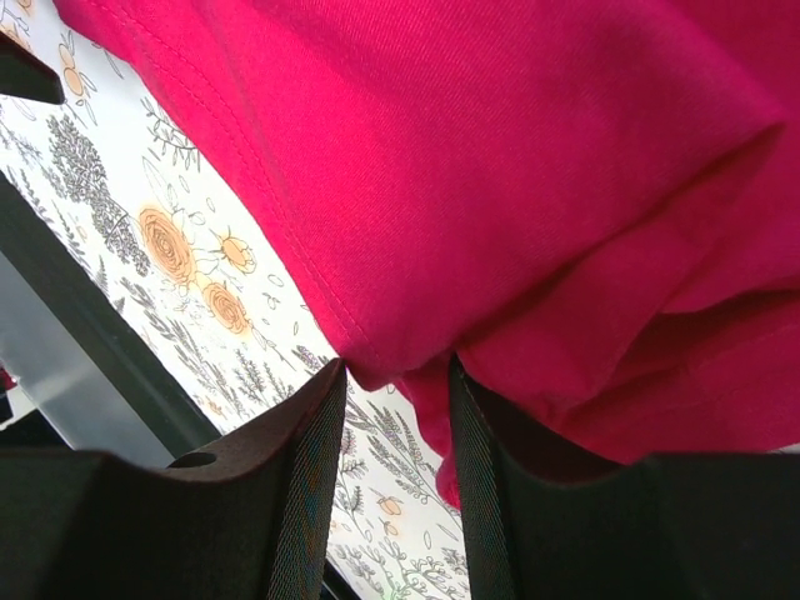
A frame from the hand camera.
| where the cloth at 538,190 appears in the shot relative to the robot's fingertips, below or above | Above. |
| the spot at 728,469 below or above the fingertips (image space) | Below. |
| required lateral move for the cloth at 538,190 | Right. |
